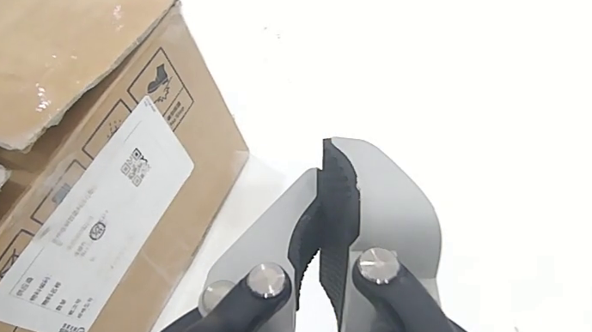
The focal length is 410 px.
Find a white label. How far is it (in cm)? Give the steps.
Position in the image: (54, 292)
Opposite edges: (26, 329), (174, 134)
Size in pixels = √((174 - 26)² + (329 - 134)²) = 245 px
Actual size ≈ 12.4 cm
Distance from the camera = focal length · actual size / size in pixels = 410 · 12.4 / 245 = 20.8 cm
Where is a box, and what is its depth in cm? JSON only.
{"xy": [16, 157], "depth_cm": 18.5}
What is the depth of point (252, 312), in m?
0.079
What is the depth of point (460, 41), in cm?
40.4
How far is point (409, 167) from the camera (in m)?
0.343
